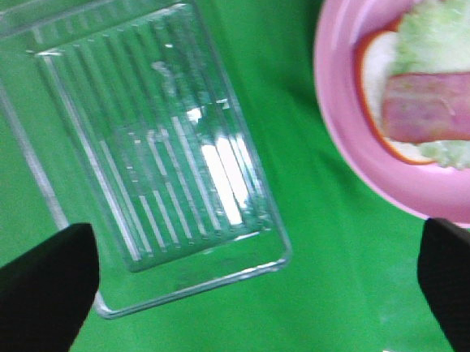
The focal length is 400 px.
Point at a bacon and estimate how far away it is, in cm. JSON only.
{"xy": [464, 105], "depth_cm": 25.5}
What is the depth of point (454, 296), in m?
0.103
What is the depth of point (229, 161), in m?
0.295
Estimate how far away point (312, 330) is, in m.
0.318
